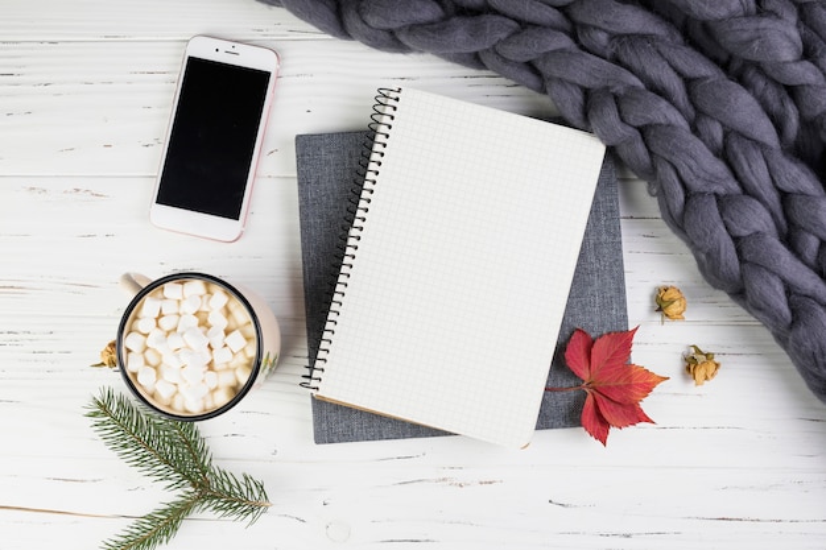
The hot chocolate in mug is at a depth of 76.3cm.
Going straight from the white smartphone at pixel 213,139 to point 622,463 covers 35.9cm.
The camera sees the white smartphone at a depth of 84.2cm.
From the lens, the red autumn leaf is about 82.0cm away.
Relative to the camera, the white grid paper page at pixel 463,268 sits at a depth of 81.7cm.
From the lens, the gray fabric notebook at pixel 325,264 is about 83.9cm away.
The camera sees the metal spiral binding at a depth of 82.7cm.
